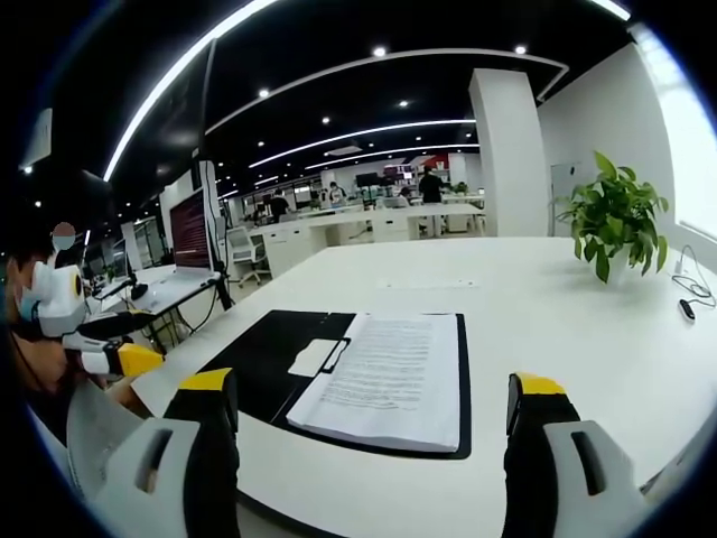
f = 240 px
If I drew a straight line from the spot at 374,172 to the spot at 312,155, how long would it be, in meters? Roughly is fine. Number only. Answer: 1.7
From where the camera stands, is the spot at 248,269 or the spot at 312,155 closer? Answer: spot at 248,269
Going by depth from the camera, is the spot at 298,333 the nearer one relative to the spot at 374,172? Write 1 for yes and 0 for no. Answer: 1
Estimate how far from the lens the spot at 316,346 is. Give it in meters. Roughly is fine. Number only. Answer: 0.4
